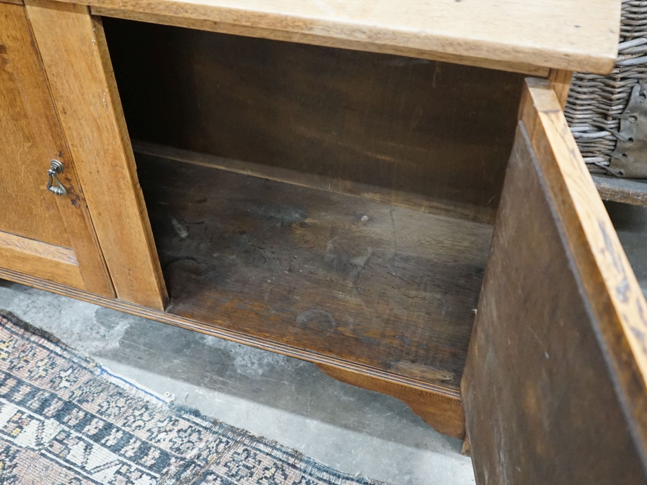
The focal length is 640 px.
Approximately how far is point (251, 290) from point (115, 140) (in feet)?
1.52

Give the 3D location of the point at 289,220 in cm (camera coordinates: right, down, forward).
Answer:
(-8, -5, 151)

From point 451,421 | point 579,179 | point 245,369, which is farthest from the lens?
point 245,369

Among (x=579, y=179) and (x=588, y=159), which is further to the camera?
(x=588, y=159)

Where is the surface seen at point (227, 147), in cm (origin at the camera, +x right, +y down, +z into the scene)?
(-25, -25, 166)

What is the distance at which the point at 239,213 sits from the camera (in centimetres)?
153

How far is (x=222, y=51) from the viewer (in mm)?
1485

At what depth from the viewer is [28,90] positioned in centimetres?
97

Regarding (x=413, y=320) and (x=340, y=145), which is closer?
(x=413, y=320)

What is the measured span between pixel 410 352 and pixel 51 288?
75 cm

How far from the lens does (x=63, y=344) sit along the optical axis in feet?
4.77

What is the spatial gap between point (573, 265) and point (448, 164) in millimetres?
889

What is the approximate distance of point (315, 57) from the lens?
1.42m

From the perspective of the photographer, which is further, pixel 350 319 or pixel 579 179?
pixel 350 319

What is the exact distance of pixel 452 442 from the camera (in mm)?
1328

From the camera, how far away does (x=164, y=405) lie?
135 centimetres

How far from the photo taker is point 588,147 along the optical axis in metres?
1.40

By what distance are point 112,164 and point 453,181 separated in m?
0.80

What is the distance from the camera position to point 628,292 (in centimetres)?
53

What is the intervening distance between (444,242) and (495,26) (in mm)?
766

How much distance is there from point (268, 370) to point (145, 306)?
0.33 m

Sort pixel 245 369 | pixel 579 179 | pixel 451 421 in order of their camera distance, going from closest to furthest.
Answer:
pixel 579 179, pixel 451 421, pixel 245 369

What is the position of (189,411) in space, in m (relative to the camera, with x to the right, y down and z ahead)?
(-0.28, 0.36, 1.34)
